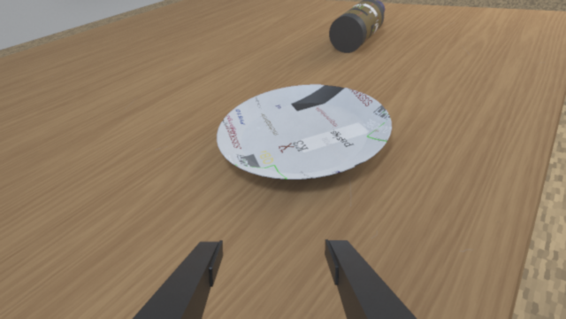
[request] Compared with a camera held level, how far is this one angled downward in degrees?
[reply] 37
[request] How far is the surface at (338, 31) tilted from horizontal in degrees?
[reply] 90
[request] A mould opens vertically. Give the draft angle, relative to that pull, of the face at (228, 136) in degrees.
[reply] 58
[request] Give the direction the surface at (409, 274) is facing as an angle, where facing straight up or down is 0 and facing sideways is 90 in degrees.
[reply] 0
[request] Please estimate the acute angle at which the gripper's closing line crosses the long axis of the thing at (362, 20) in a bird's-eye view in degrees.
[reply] 57
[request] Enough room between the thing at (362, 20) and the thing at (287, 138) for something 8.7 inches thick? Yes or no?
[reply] No.
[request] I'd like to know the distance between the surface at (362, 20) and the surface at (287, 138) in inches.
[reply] 10.1
